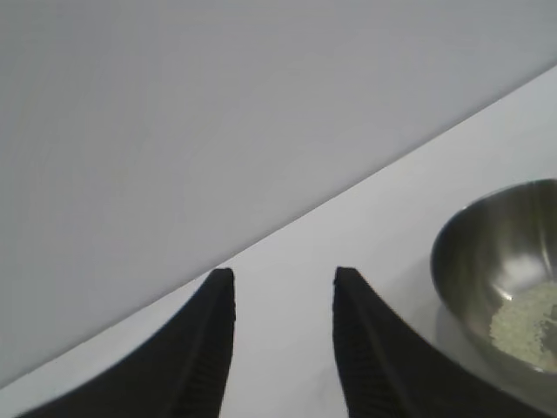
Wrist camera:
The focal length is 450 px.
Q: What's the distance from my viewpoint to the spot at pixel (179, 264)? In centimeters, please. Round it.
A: approx. 64 centimeters
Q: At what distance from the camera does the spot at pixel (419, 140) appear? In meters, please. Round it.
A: approx. 0.71 meters
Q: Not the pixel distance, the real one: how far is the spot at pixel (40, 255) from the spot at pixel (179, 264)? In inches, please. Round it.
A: approx. 7 inches
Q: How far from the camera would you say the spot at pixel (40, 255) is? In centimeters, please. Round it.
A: approx. 55 centimeters
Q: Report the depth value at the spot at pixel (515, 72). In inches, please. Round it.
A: approx. 28 inches
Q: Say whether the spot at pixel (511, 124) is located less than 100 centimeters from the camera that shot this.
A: yes
